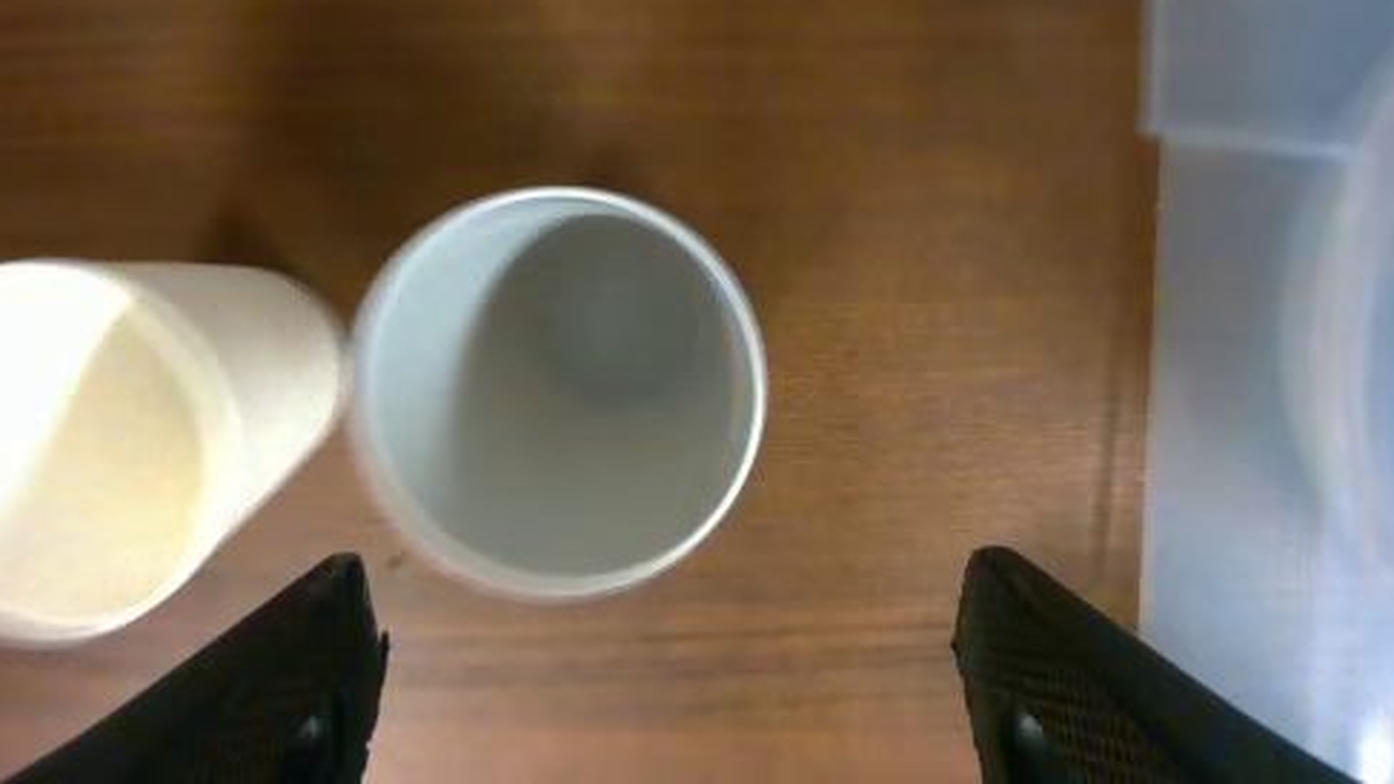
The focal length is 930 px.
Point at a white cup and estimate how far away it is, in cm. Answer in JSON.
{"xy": [87, 402], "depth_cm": 24.0}
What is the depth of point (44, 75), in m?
0.267
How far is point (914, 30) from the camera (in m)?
0.246
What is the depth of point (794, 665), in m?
0.264
